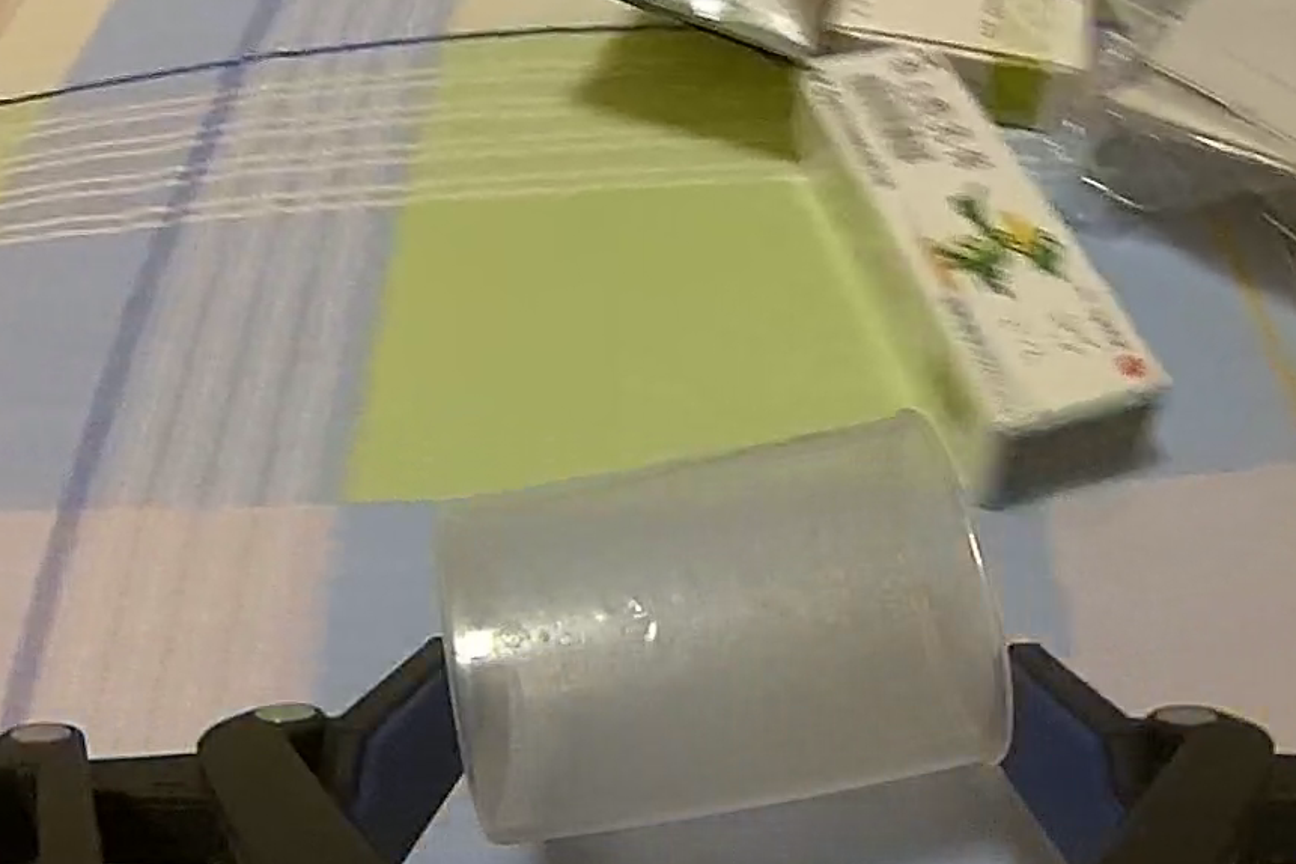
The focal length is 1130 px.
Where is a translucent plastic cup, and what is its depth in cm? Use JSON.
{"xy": [729, 623], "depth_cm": 13.1}
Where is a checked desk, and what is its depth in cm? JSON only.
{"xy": [188, 273], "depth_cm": 27.1}
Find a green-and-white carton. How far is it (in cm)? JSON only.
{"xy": [992, 247], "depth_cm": 23.3}
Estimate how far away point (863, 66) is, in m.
0.28
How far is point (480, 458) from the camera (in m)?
0.23
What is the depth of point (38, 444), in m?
0.24
